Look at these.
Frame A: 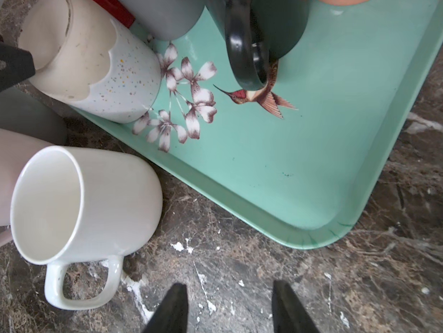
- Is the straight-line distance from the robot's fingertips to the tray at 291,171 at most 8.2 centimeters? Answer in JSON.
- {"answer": false}
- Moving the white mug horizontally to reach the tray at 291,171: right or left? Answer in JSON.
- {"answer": "right"}
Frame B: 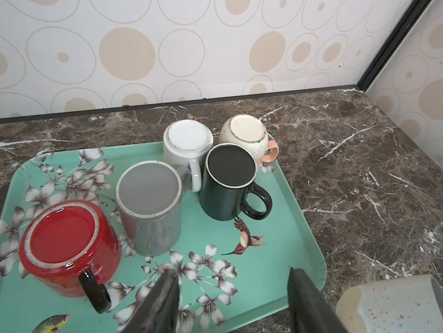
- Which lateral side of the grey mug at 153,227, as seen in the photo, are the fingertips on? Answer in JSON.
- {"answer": "right"}
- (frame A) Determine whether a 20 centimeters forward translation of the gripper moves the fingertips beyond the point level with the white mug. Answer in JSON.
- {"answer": true}
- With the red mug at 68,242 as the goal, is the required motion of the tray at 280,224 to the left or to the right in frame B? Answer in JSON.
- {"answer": "left"}
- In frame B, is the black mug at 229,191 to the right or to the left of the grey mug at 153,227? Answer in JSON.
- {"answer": "right"}
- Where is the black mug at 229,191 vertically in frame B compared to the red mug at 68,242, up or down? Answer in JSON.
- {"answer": "up"}
